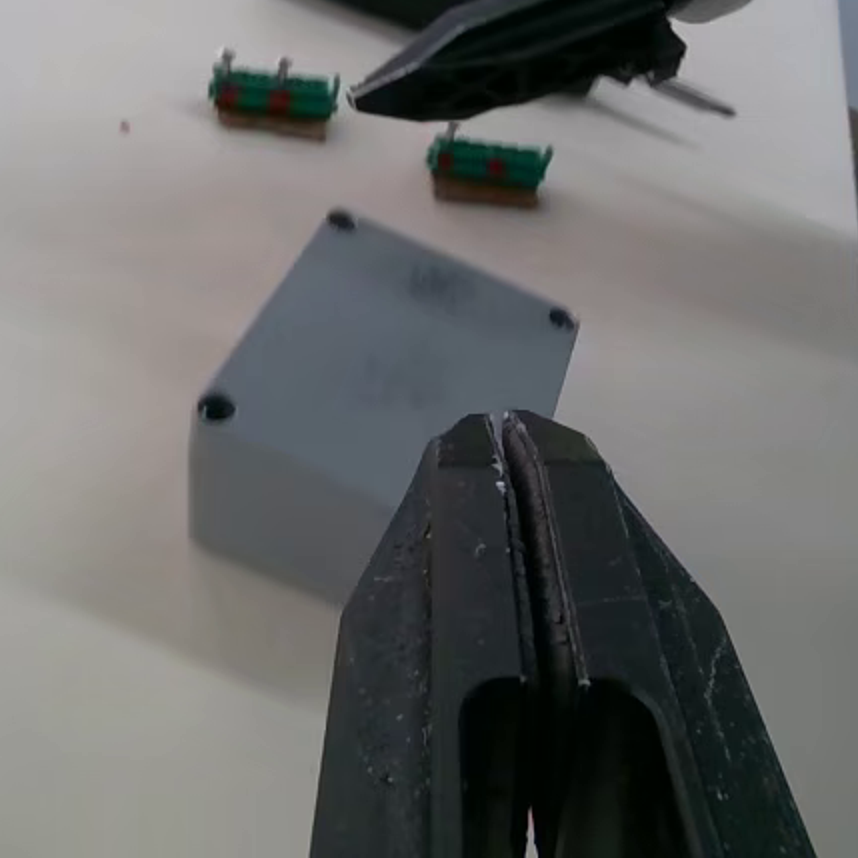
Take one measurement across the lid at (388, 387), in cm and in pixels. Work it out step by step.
Physical span ≈ 8.8 cm
Opposite edges: (261, 570), (473, 266)
Span in the image = √((473 − 261)² + (570 − 266)²) = 371 px
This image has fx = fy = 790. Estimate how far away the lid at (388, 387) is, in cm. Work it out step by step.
Distance = focal length × physical span / span in the image = 790 × 8.8 / 371 = 18.7 cm
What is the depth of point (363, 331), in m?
0.174
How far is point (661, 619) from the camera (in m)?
0.063
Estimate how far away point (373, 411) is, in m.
0.161
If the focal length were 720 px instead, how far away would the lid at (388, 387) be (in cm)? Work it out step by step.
Distance = focal length × physical span / span in the image = 720 × 8.8 / 371 = 17.1 cm
